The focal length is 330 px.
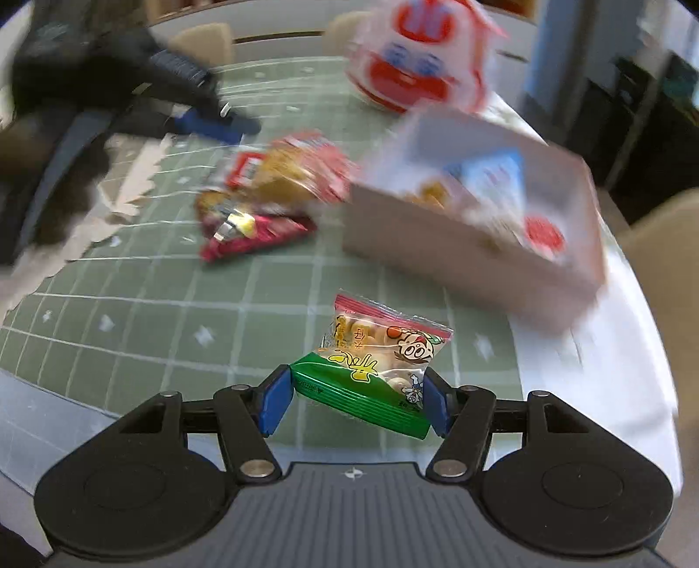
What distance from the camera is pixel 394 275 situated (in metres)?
0.254

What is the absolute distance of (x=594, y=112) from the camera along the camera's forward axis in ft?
4.790

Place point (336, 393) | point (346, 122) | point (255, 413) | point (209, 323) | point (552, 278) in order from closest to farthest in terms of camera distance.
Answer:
point (255, 413), point (336, 393), point (552, 278), point (209, 323), point (346, 122)

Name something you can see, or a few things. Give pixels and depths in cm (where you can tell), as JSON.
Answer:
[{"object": "box", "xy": [472, 218]}, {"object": "table", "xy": [153, 315], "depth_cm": 22.6}]

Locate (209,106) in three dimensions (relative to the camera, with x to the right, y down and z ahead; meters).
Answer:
(-0.093, -0.119, 0.167)

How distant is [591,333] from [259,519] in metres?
0.289

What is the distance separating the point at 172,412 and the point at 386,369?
3.38 inches

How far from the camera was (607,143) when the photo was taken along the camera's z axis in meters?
1.523

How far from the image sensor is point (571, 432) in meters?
0.067

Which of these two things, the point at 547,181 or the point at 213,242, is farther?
the point at 547,181

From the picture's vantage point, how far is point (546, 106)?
240.4 centimetres

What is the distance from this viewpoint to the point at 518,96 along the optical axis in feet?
3.731

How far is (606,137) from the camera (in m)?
1.493

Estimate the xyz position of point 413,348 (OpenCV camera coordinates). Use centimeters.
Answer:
(2.5, 2.3, 13.7)

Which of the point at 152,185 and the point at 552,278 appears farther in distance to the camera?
the point at 152,185

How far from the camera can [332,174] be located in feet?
1.043

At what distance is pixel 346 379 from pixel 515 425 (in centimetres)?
7.0

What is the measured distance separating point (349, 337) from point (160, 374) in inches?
6.07
